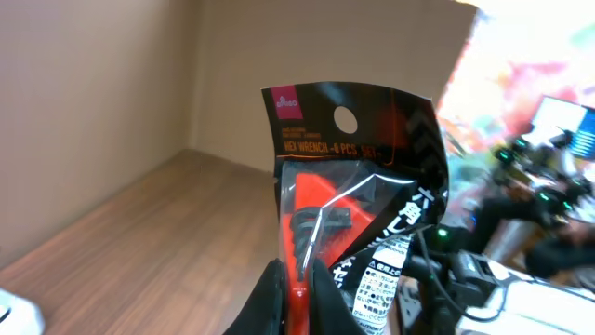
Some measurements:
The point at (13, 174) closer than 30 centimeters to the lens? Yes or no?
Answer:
no
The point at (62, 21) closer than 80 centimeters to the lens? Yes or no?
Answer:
yes
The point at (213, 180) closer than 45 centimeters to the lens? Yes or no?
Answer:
no
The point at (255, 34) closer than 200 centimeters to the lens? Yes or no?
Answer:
yes
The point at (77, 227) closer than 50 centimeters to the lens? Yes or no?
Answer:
no
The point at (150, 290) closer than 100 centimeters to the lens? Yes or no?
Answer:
yes
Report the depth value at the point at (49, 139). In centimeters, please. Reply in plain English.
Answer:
The depth is 55.7 centimeters.
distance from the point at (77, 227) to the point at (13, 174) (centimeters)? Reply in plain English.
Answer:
It comes to 16.9 centimeters.
